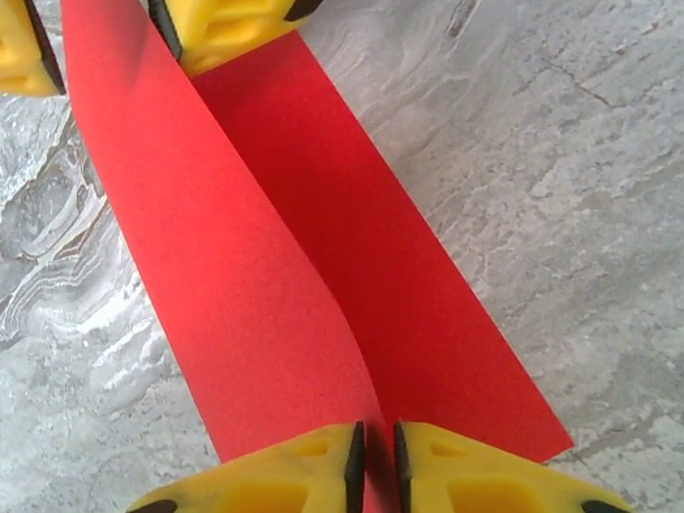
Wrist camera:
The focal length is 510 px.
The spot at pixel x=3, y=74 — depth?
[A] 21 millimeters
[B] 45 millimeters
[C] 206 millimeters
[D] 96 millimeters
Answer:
D
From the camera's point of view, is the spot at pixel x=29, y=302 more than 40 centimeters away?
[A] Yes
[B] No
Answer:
B
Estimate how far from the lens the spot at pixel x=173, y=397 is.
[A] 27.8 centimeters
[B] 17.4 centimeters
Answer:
B
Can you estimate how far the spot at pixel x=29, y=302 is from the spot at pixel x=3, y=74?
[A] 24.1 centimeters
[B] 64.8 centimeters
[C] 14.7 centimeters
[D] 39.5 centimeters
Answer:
C
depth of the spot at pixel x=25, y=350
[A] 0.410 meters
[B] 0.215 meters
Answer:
B
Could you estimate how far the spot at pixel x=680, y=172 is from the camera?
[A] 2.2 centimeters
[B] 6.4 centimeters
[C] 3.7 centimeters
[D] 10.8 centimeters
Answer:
D
